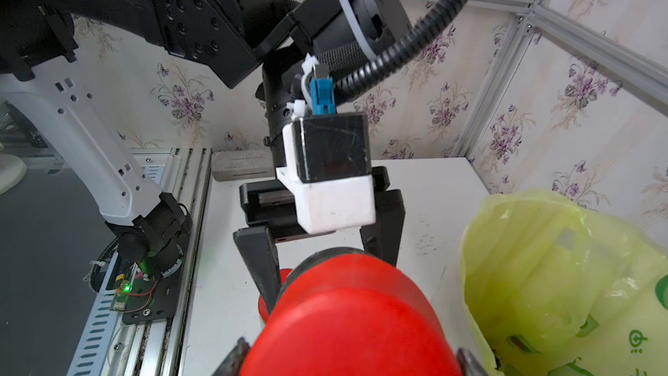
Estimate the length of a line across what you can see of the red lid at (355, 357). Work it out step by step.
True size ≈ 5.5 cm
Edges: (245, 358), (454, 357)
Size in pixels = √((454 − 245)² + (358 − 357)²) = 209 px
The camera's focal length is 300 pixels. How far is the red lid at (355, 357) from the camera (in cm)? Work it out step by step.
Distance = focal length × true size ÷ size in pixels = 300 × 5.5 ÷ 209 = 7.9 cm
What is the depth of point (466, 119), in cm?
87.1
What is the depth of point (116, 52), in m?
0.58
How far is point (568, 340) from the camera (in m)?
0.37
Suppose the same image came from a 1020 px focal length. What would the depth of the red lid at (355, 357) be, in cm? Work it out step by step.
Distance = focal length × true size ÷ size in pixels = 1020 × 5.5 ÷ 209 = 26.8 cm
